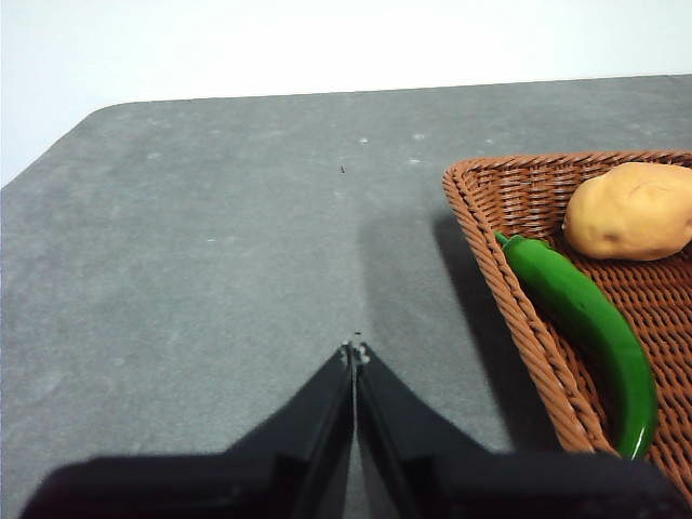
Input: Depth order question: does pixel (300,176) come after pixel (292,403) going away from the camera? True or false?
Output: True
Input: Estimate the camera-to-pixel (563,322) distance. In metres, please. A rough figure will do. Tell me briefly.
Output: The depth is 0.27 m.
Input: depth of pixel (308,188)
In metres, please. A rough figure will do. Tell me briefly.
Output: I'd say 0.47 m.
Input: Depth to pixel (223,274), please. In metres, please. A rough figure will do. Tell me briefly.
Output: Pixel (223,274) sits about 0.36 m away.
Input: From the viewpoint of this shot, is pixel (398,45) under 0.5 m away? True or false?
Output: False
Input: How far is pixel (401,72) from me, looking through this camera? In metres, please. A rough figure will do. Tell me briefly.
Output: Around 0.72 m.
